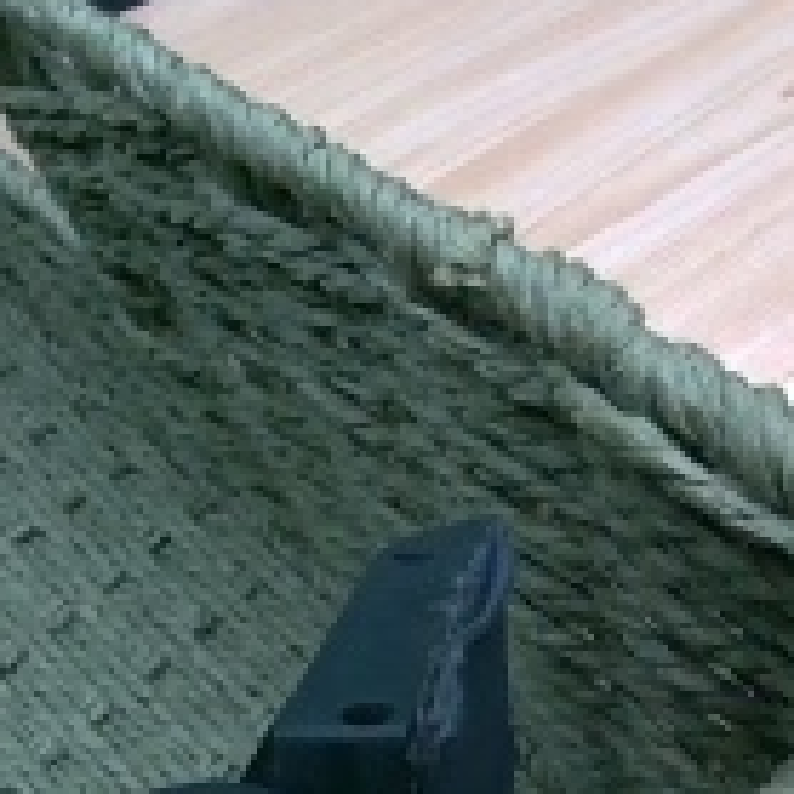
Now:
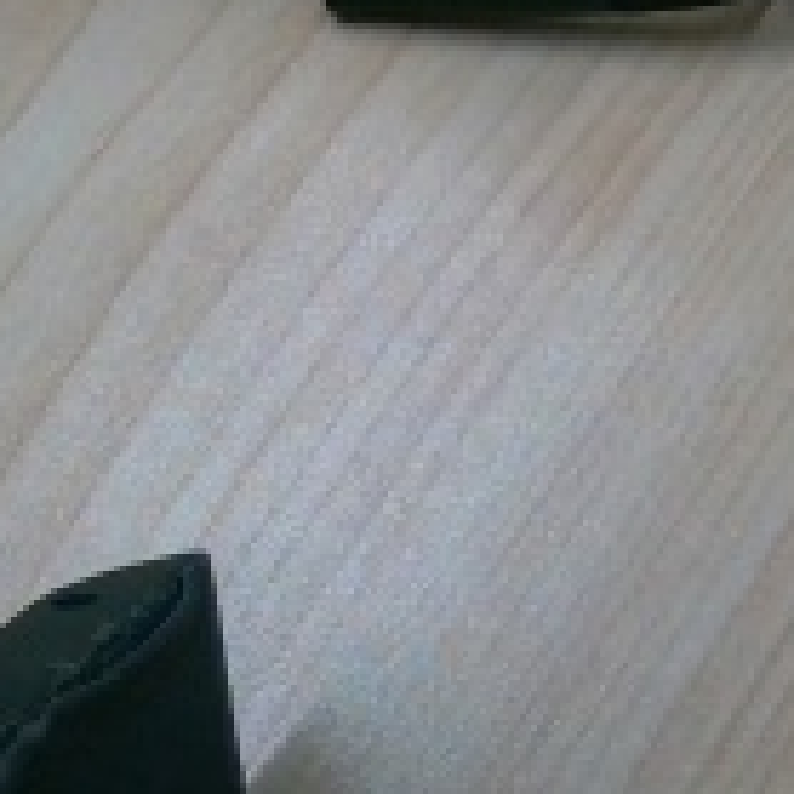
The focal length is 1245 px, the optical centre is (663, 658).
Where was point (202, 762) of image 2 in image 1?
on the gripper
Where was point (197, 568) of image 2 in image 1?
on the gripper
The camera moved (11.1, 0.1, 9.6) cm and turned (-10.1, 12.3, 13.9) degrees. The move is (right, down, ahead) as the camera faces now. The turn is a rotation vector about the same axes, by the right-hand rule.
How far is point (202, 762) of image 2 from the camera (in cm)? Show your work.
Same point in image 1: it moves with the camera, so can't triangulate
Depth ≈ 8.5 cm
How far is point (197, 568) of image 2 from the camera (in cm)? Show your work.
Same point in image 1: it moves with the camera, so can't triangulate
Depth ≈ 8.7 cm
